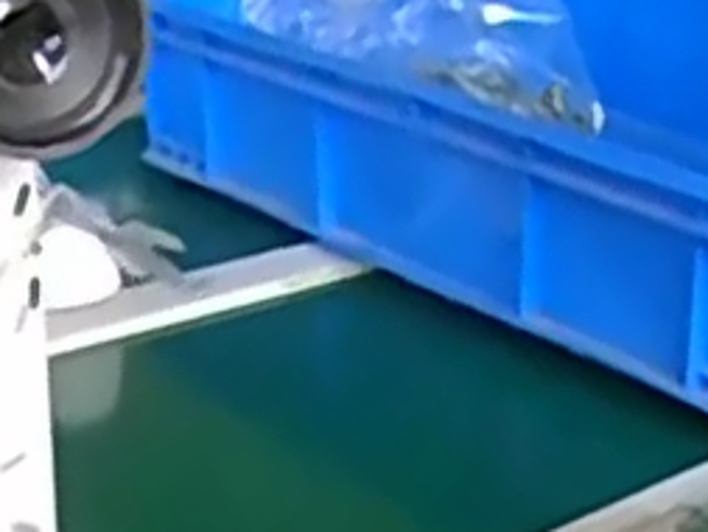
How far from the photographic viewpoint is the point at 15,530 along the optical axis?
0.456 metres

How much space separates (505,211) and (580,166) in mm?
97

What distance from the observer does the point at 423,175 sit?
91.3 cm

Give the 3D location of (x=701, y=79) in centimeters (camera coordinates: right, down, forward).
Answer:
(28.3, -15.3, 127.9)

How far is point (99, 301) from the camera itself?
92.0cm

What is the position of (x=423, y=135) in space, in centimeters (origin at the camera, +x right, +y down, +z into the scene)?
(4.0, -7.3, 89.6)

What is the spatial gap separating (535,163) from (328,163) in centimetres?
19.2

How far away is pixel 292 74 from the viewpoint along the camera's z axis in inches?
37.94

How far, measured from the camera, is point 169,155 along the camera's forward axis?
110.1cm

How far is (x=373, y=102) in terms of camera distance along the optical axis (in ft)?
2.997

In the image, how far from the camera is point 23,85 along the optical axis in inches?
15.36

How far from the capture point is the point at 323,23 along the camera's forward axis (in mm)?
1089

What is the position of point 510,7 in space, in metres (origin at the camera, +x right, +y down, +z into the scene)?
(0.110, -0.182, 1.118)

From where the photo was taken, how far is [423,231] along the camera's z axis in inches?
36.65

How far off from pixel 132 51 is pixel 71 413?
1.838 ft

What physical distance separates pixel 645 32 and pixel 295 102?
17.01 inches
